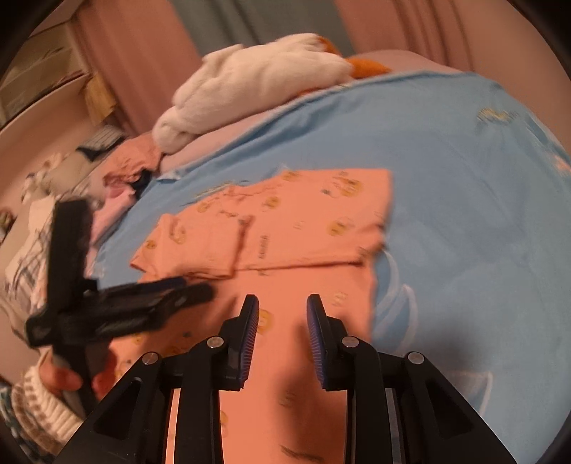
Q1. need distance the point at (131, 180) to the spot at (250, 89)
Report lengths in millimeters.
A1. 525

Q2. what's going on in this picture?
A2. a black two-jaw gripper is pointed at a bed with patterned orange-pink fabric and a blue cover, with another black device and a hand off to the left.

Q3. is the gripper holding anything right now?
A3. no, the black jaws in front look open and empty.

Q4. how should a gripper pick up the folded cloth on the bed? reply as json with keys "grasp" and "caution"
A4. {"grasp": "pinch a loose edge or corner of the fabric and lift slowly", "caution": "avoid catching the bedding underneath"}

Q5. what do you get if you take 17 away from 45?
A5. taking 17 away from 45 leaves 28.

